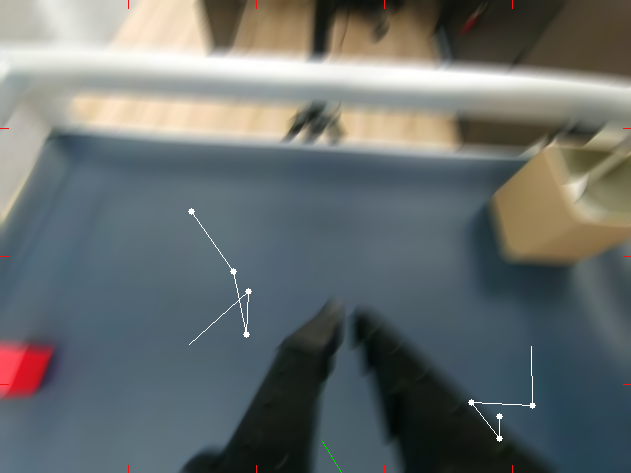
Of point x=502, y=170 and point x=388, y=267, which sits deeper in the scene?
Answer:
point x=502, y=170
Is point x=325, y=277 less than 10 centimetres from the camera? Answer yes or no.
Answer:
no
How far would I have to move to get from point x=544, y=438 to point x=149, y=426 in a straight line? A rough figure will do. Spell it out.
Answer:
twenty-eight centimetres
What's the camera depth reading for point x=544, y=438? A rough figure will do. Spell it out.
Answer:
twenty-two centimetres
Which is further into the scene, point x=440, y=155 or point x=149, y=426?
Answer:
point x=440, y=155
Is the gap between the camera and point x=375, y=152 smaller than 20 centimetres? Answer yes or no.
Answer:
no
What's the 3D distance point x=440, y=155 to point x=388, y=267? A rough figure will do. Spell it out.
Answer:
fourteen centimetres
